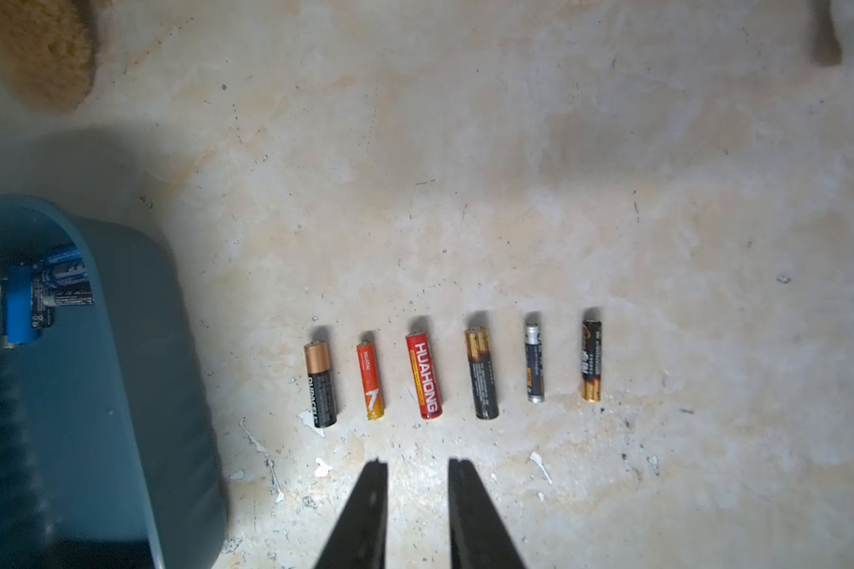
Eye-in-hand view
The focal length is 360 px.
Operator: What's the straight-line gap from fingertip to the blue-white battery @ [64, 274]? In centimeters, please. Number only.
Robot: 27.4
Operator: Operator question: is the slim black battery @ [479, 353] to the gripper's left in this view? (Y/N)
Robot: N
Operator: Question for the scene: gripper goes 6 cm ahead in its facing direction — is the slim black battery @ [479, 353] still beyond it? (Y/N)
Robot: Y
